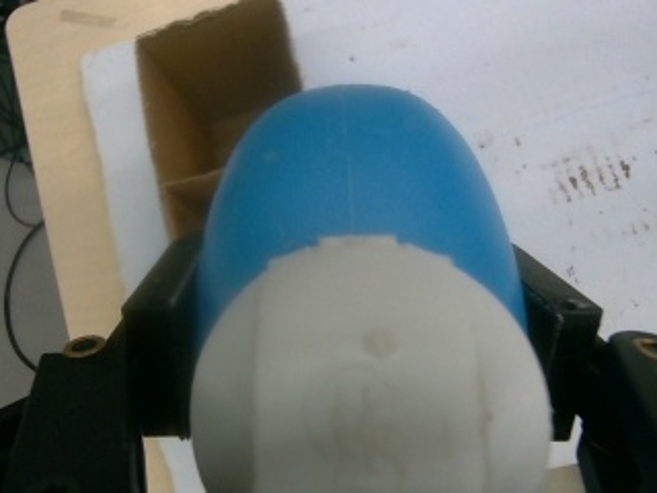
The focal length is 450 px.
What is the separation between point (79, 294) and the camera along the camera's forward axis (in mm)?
453

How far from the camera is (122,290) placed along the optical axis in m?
0.447

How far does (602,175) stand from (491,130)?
0.343 ft

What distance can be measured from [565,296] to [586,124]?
405 mm

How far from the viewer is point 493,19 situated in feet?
1.408

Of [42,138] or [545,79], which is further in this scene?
[42,138]

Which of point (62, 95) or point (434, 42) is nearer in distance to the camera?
point (434, 42)

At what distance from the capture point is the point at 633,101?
1.374ft

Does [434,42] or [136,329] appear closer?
[136,329]

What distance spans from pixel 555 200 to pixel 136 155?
0.404m

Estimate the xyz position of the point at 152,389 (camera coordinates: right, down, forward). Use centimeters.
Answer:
(-3.0, 2.5, 7.4)

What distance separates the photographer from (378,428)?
2.09 inches

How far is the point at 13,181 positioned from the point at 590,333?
139.2 cm

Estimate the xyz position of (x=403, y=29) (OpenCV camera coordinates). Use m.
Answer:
(0.071, -0.208, 0.433)

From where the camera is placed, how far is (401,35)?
0.433 m

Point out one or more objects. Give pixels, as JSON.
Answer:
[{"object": "blue bottle", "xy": [354, 194]}]

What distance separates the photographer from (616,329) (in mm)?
408

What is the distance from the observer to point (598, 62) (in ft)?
1.385
